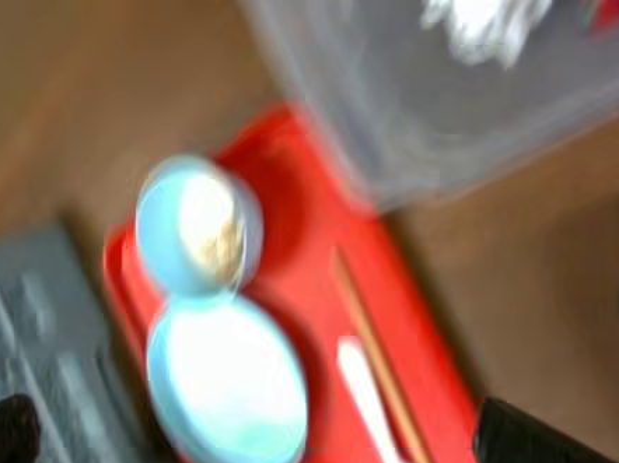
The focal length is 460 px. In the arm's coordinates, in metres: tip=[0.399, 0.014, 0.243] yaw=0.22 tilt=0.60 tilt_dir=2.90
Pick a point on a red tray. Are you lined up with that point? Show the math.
Red tray: at (311, 221)
Where the gripper would land if lowered vertically: (454, 248)
Error right in the image ≈ -0.107 m
Error up in the image ≈ 0.011 m
Image right, in the arm's axes = (cos(yaw), sin(yaw)) = (cos(0.22), sin(0.22)) = (0.976, 0.218)
Image up, in the arm's axes = (-sin(yaw), cos(yaw)) = (-0.218, 0.976)
Move = error right × image right + error up × image up = -0.107 × (0.976, 0.218) + 0.011 × (-0.218, 0.976) = (-0.107, -0.013) m
New position = tip + move = (0.399, 0.014) + (-0.107, -0.013) = (0.292, 0.001) m
Distance to move = √((-0.107)² + (-0.013)²) = 0.108 m
Lined up (within 0.02 m)? 0.108 ≥ 0.02, so no
